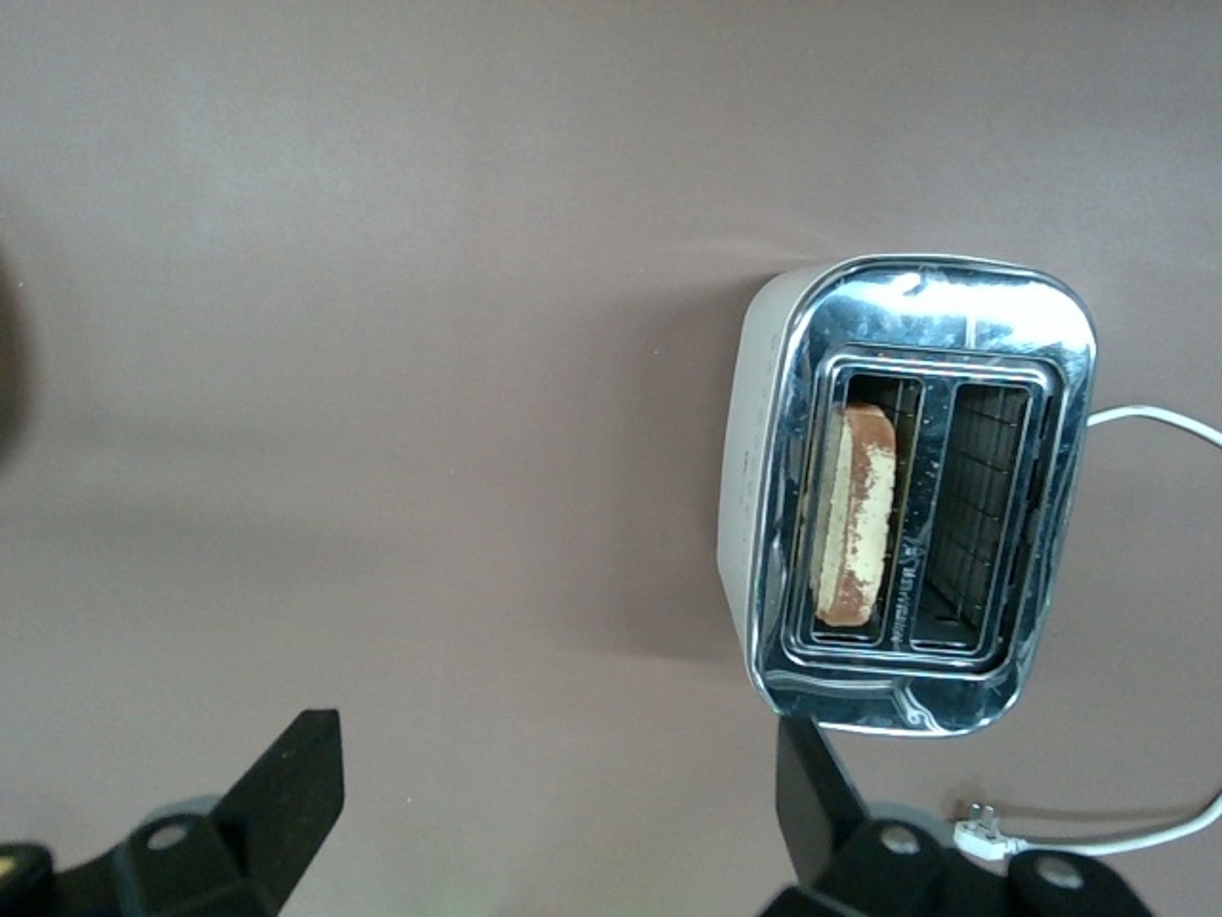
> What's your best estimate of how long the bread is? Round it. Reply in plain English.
It comes to about 4 inches.
